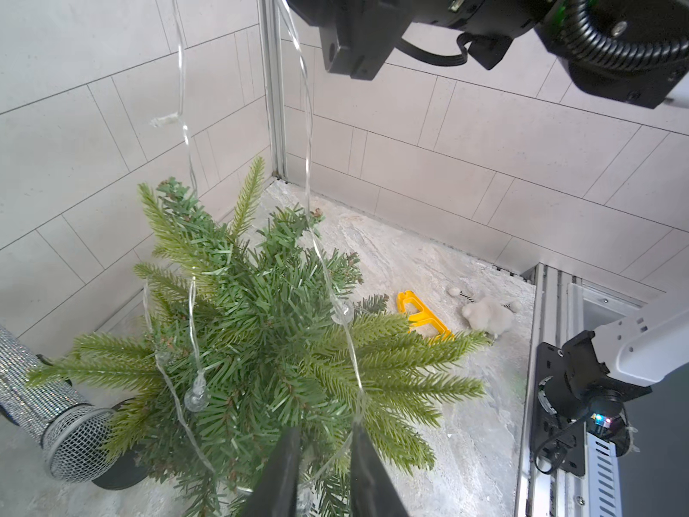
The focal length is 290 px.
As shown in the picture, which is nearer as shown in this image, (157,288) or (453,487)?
(157,288)

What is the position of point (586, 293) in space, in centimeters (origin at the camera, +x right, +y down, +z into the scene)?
(52.7, 7.4, 66.5)

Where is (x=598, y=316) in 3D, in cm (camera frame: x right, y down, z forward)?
(52.2, 11.4, 62.8)

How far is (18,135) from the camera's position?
0.342 m

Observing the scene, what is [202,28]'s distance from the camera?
513 millimetres

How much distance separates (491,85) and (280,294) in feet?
1.832

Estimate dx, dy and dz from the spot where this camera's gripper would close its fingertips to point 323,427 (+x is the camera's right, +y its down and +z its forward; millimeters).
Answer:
(-9, 55, 101)

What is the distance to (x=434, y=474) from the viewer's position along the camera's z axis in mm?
415

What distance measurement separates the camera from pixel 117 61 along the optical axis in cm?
41.3

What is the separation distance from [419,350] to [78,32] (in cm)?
54.4

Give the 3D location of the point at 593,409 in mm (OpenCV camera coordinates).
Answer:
(362, 208, 438)

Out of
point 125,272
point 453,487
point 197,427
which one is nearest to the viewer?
point 197,427

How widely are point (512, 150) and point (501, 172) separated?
0.045 m

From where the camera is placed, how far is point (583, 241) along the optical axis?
640 mm

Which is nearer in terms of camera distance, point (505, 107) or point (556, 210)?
point (505, 107)

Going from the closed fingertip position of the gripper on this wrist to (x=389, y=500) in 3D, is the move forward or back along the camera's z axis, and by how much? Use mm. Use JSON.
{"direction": "back", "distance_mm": 31}

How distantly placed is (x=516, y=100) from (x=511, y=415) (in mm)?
506

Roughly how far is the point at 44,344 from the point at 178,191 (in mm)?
520

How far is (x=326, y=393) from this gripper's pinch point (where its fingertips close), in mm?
119

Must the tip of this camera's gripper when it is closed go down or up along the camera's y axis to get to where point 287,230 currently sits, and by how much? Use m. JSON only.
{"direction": "up", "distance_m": 0.069}

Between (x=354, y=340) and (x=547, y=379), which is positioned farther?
(x=547, y=379)

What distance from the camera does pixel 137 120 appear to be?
1.530ft

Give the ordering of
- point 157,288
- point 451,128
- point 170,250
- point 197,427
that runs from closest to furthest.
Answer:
point 170,250, point 197,427, point 157,288, point 451,128

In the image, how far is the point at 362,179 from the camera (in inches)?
30.77

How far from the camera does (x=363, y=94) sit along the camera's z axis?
2.134ft

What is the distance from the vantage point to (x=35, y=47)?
0.331 meters

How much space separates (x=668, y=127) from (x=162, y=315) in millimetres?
726
